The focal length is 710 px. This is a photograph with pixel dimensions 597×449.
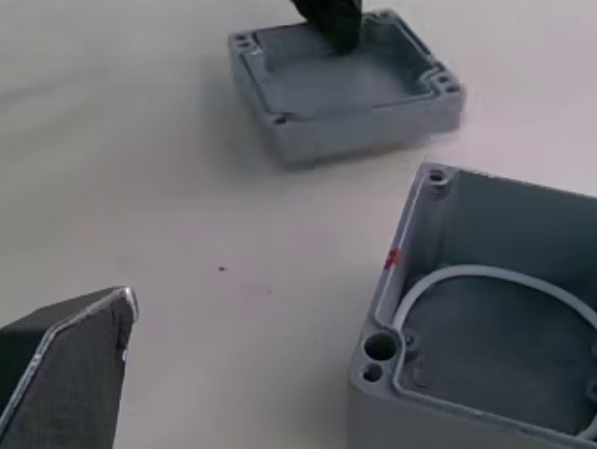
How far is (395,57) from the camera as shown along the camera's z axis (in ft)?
0.957

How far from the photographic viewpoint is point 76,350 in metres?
0.080

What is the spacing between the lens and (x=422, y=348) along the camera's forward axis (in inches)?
7.76

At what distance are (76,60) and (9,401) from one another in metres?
0.266

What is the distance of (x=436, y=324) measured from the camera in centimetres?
20.2

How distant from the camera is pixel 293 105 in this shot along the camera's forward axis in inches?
10.71

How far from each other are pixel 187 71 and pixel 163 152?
0.164 feet

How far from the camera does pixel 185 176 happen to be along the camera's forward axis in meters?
0.259

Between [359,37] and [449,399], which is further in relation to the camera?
[359,37]

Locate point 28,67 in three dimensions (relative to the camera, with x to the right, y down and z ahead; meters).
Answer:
(-0.114, -0.066, 0.305)

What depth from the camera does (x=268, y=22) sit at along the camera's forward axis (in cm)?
32.5

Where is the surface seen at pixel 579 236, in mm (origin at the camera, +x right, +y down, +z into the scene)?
(78, 3, 194)

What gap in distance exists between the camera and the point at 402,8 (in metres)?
0.332

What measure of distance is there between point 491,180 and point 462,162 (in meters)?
0.071

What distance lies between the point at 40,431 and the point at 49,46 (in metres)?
0.278

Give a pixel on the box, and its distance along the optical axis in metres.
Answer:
[514, 375], 0.193 metres
